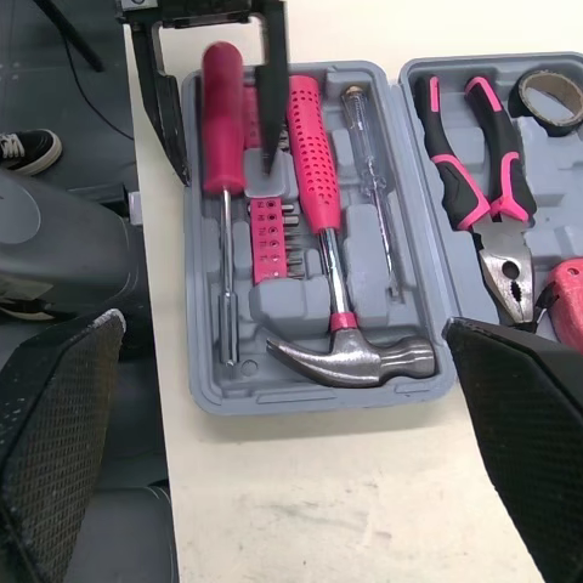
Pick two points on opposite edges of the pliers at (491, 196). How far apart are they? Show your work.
True size: about 4.7 cm
Endpoints: (446, 211), (527, 186)
Size in pixels = sqrt((527 - 446)^2 + (211 - 186)^2) = 85 px
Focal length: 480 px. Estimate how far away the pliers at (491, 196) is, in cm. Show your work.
Distance = focal length * true size / size in pixels = 480 * 4.7 / 85 = 26.5 cm
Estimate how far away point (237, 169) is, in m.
0.246
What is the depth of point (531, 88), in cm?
28.5
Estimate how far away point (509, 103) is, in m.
0.285
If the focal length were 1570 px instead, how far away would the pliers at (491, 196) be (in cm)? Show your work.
Distance = focal length * true size / size in pixels = 1570 * 4.7 / 85 = 86.8 cm
